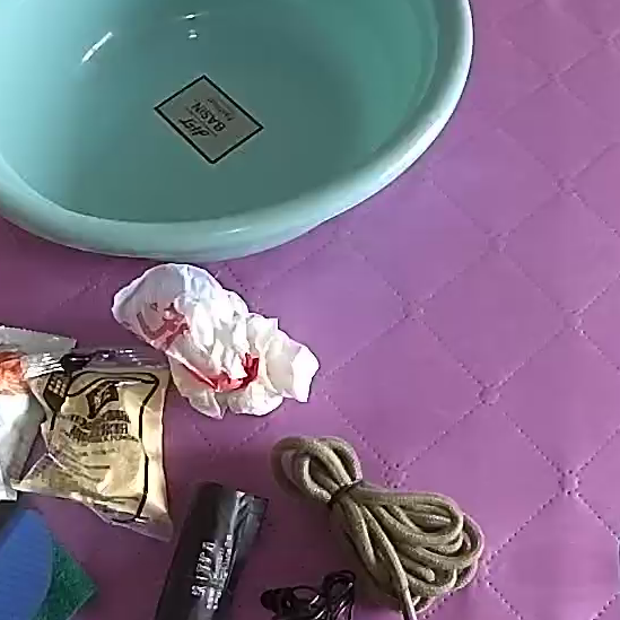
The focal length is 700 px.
1. A puck slides from the beige packet at (104, 436) horizontally toward the right border of the image. Will it go over the image's central vertical line?
A: yes B: no
A
2. To keep the beige packet at (104, 436) from colliding with the black roll at (209, 577), which sideways direction in the image should it not be moved, right or left?
A: right B: left
A
